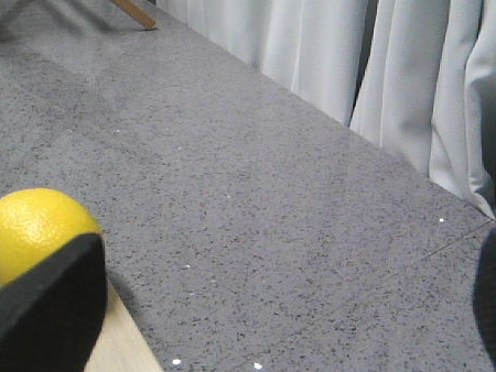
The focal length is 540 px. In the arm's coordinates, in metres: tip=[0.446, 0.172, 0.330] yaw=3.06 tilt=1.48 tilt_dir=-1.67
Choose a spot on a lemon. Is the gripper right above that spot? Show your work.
Lemon: at (30, 222)
Where the gripper would land: below the image
Gap right in the image ≈ -0.141 m
Gap up in the image ≈ 0.171 m
Image right, in the arm's axes = (cos(yaw), sin(yaw)) = (cos(3.06), sin(3.06)) = (-0.997, 0.082)
Image up, in the arm's axes = (-sin(yaw), cos(yaw)) = (-0.082, -0.997)
Move = gap right × image right + gap up × image up = -0.141 × (-0.997, 0.082) + 0.171 × (-0.082, -0.997) = (0.127, -0.182) m
Target = tip + move = (0.446, 0.172) + (0.127, -0.182) = (0.573, -0.010) m
Distance to move = √(0.127² + (-0.182)²) = 0.222 m
Lined up (within 0.02 m)? 0.222 ≥ 0.02, so no
